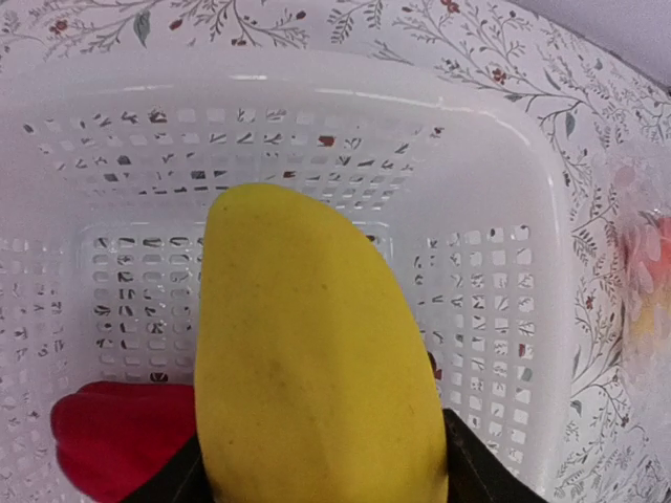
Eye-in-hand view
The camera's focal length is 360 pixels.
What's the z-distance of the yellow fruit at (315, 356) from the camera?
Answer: 2.8 in
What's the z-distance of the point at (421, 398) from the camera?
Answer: 3.1 in
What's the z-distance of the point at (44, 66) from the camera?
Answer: 3.2 in
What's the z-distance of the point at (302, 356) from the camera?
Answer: 2.8 in
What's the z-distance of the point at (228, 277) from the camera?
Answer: 3.3 in
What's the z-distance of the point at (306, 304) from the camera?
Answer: 3.0 in
